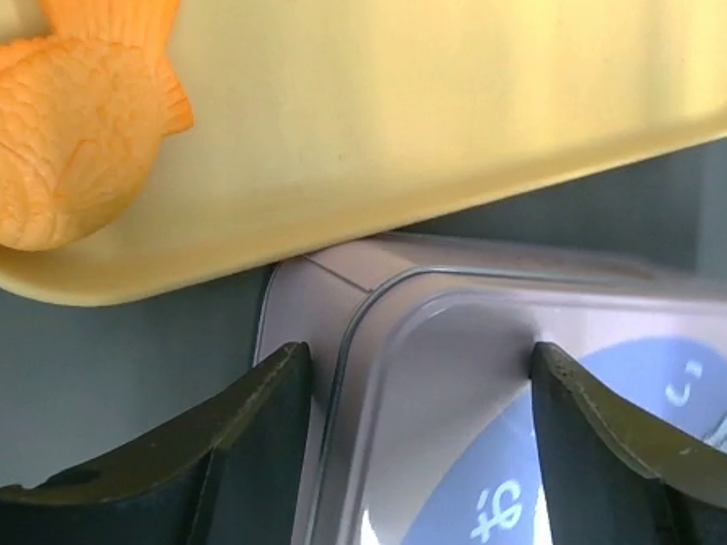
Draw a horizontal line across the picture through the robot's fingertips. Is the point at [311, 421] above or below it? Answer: below
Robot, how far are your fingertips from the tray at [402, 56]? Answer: 84 mm
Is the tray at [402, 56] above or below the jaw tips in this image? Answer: above
